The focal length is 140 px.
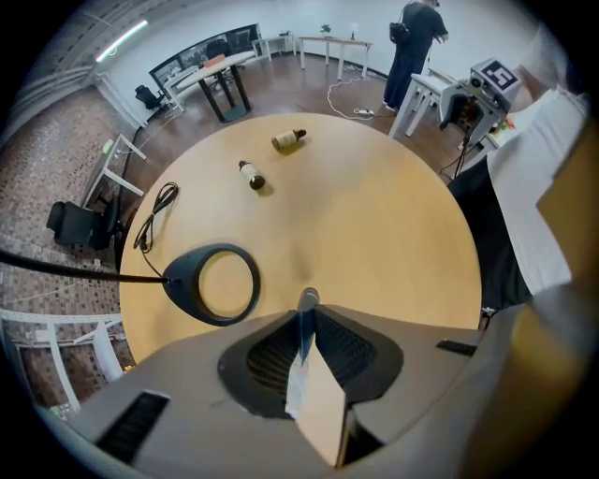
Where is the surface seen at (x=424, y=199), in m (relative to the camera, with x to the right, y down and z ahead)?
(0.259, -0.074, 0.244)

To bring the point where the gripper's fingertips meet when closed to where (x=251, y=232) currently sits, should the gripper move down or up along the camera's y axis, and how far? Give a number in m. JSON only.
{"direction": "up", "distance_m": 0.057}

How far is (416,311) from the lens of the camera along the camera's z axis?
193 millimetres

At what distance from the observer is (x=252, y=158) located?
0.295 meters

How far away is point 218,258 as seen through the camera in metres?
0.236

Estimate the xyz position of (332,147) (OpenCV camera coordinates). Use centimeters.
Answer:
(6.7, -19.8, 28.9)

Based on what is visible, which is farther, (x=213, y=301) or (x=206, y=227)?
(x=206, y=227)

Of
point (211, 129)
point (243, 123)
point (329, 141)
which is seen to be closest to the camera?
point (329, 141)

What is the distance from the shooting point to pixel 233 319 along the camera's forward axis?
199 mm

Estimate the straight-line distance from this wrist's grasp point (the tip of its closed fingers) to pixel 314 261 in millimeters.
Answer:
119

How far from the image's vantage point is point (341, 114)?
1432mm

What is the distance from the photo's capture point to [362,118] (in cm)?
140.5

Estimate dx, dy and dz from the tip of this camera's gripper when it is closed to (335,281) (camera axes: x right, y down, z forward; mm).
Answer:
(44, 22, 108)

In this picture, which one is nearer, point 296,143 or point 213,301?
point 213,301

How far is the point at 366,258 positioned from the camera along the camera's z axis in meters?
0.223

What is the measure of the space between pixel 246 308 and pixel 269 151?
32.9cm

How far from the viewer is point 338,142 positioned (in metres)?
0.292

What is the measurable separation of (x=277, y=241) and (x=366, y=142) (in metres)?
0.309

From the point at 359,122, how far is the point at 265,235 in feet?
6.358

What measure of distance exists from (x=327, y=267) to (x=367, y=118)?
82.34 inches

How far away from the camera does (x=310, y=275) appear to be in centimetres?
22.3

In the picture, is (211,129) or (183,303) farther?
(211,129)

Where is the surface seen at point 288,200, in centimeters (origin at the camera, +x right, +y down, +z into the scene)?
(-2.7, -6.3, 25.9)

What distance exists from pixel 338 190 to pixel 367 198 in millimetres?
58

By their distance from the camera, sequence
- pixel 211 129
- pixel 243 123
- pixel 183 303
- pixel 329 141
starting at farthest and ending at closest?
pixel 211 129 → pixel 243 123 → pixel 329 141 → pixel 183 303

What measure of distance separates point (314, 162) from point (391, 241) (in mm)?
219

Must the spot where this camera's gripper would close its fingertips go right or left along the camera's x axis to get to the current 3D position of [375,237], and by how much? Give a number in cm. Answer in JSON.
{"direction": "right", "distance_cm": 11.9}
